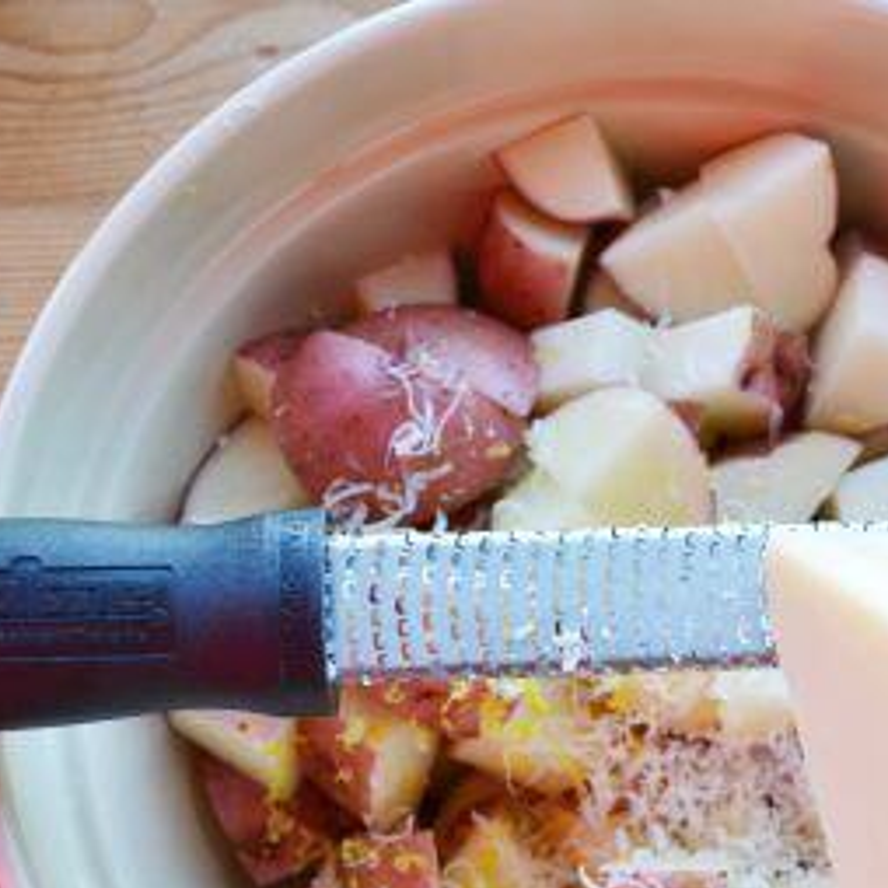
Question: Depth estimate for the spot at pixel (x=263, y=676), please. Answer in centimeters. A rough figure will do. Just the number.
Answer: 58

Question: How far from the camera would you say the red potato located at (x=389, y=431) is? Answer in centimeters. A rough figure will do. Just the number.
Answer: 62

Question: Checking: how far is the cut potato chunk located at (x=781, y=222) from the red potato located at (x=389, y=431)? Answer in centimeters. A rough figure will do. Just the number.
Answer: 10

Question: what depth is the cut potato chunk located at (x=781, y=222) at
Answer in centimeters. A rough figure will do. Just the number.
Answer: 65

